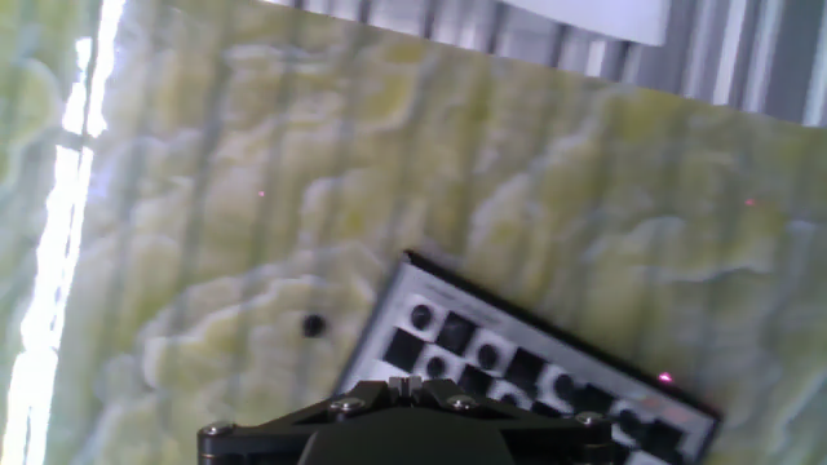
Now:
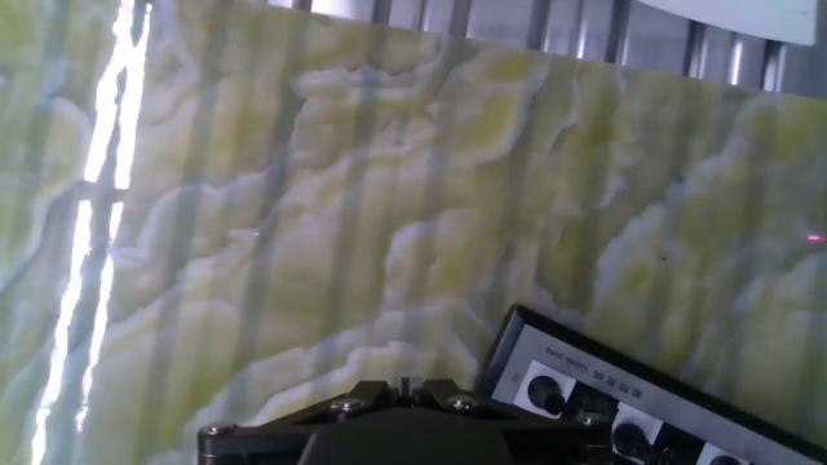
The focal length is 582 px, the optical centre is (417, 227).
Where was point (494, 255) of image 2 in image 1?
[389, 208]
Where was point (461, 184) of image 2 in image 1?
[365, 148]
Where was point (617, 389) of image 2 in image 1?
[481, 318]
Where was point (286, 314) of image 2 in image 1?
[217, 248]
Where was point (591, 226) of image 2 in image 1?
[469, 188]
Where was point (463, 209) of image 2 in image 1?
[365, 169]
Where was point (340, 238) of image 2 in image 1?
[263, 188]
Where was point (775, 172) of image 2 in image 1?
[623, 150]
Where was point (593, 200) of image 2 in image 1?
[472, 167]
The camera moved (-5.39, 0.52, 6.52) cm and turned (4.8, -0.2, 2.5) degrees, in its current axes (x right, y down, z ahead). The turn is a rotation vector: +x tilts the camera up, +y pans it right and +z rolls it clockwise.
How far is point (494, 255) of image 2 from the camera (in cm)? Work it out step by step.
Match in image 1: (389, 208)
Lens distortion: small
Without the rotation = (389, 208) rotated by (-4.8, 0.2, -2.5) degrees = (391, 258)
Parallax in x = 391 - 494 = -103 px
Pixels from centre = 391 - 417 = -26 px
Depth = (focal length × move right - pixels from centre × move ahead) / parallax = (582 × (-5.39) - (-26) × 6.52) / (-103) = (-3136.98 - (-169.52)) / (-103) = -2967.46 / (-103) = 28.8 cm
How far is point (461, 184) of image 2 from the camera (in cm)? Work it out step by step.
Match in image 1: (365, 148)
Lens distortion: small
Without the rotation = (365, 148) rotated by (-4.8, 0.2, -2.5) degrees = (365, 199)
Parallax in x = 365 - 461 = -96 px
Pixels from centre = 365 - 417 = -52 px
Depth = (focal length × move right - pixels from centre × move ahead) / parallax = (582 × (-5.39) - (-52) × 6.52) / (-96) = (-3136.98 - (-339.04)) / (-96) = -2797.94 / (-96) = 29.1 cm
